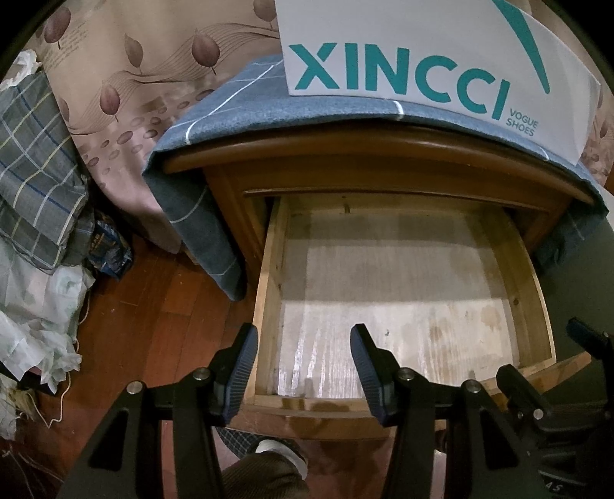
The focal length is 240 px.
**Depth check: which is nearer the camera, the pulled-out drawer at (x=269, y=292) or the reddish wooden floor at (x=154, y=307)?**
pulled-out drawer

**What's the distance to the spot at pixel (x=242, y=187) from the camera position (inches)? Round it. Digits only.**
8

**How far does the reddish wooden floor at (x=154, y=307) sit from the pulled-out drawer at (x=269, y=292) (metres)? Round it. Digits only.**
0.57

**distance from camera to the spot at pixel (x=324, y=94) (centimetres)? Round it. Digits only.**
14

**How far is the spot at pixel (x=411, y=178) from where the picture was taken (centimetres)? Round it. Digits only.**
18

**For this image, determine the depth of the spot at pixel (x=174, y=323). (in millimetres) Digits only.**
584

